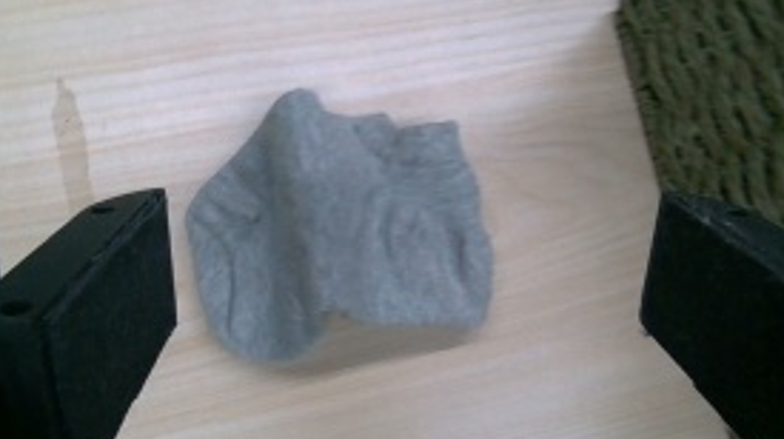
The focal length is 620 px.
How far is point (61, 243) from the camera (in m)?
0.082
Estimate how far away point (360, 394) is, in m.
0.218
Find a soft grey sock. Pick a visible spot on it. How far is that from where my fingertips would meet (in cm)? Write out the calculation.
Where the fingertips would meet: pixel (425, 236), depth ≈ 11.2 cm
Soft grey sock: pixel (334, 229), depth ≈ 21.8 cm
Forward = object depth - fingertip depth = 21.8 - 11.2 = 10.6 cm
Right of the fingertips ≈ -2.2 cm
Down from the fingertips ≈ -0.1 cm
Total distance = √(forward² + right² + down²) = √(10.6² + (-2.2)² + (-0.1)²) = 10.8 cm
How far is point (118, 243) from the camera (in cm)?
8.3
